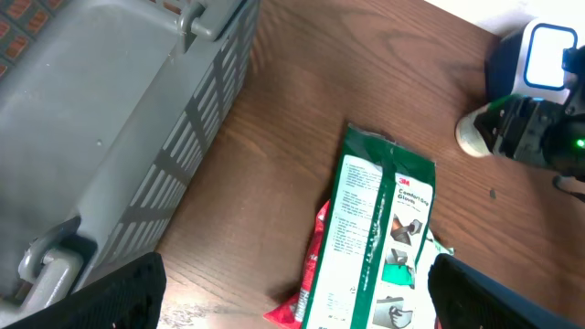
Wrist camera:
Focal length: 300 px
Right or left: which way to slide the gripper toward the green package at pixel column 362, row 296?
Right
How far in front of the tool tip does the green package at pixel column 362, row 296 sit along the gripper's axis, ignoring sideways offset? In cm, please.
16.2 centimetres
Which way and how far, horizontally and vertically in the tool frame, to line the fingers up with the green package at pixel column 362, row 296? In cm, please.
Right 7.6 centimetres, down 20.5 centimetres
